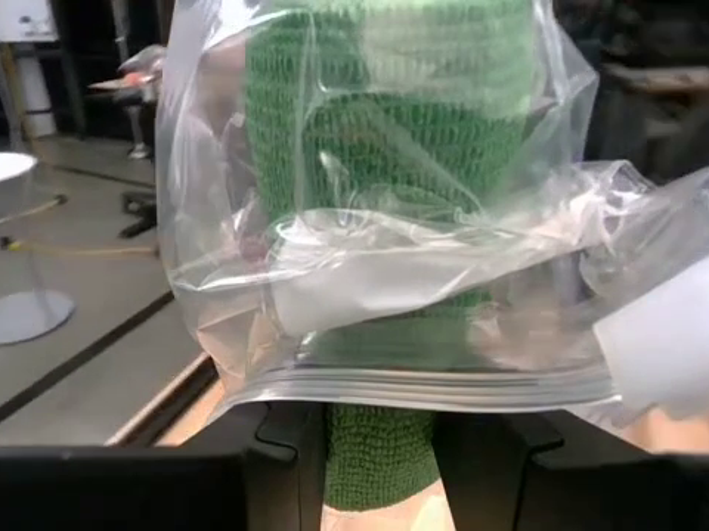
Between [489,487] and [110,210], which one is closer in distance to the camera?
[489,487]

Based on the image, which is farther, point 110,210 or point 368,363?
point 110,210

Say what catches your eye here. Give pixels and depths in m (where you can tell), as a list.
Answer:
- bandage (390, 133): 0.081 m
- crinkly clear plastic bag (285, 280)

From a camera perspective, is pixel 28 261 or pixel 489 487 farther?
pixel 28 261

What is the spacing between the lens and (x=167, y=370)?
1679 millimetres

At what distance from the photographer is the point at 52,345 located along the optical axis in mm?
1748

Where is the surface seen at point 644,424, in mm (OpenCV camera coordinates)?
(295, 162, 505)

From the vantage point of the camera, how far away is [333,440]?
8.8cm

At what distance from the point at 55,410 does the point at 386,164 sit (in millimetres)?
1756

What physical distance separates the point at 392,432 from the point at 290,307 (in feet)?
0.099

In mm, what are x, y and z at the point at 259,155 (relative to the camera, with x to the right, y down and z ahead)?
(-17, -20, 86)

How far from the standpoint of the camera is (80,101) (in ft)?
13.117

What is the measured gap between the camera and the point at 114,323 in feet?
6.237

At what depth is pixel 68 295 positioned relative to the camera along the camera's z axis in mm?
2070

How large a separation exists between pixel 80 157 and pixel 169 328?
286.3 cm

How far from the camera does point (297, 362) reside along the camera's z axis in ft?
0.269

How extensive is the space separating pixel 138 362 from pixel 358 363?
1845 millimetres

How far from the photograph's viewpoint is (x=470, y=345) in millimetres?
82
